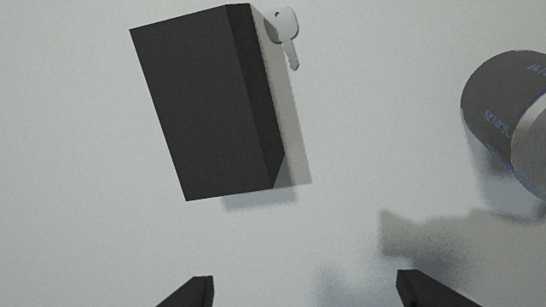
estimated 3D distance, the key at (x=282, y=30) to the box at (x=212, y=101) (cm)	9
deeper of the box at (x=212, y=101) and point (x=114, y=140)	point (x=114, y=140)
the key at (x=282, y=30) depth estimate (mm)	317
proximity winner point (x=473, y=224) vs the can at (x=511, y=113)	can at (x=511, y=113)
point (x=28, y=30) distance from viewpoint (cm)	35
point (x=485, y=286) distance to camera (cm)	37
